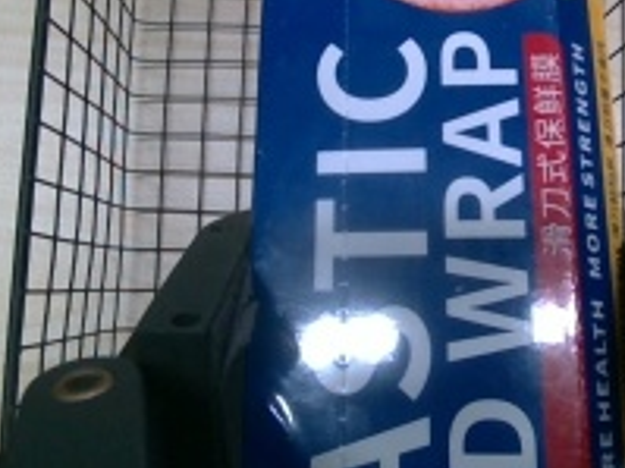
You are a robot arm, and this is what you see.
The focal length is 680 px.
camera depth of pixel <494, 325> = 7.9 cm
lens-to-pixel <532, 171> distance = 8.1 cm
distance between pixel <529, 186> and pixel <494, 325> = 1.7 cm
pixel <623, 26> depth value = 23.1 cm
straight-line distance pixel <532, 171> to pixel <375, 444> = 3.7 cm
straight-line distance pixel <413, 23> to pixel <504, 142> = 2.0 cm
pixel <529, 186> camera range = 8.1 cm
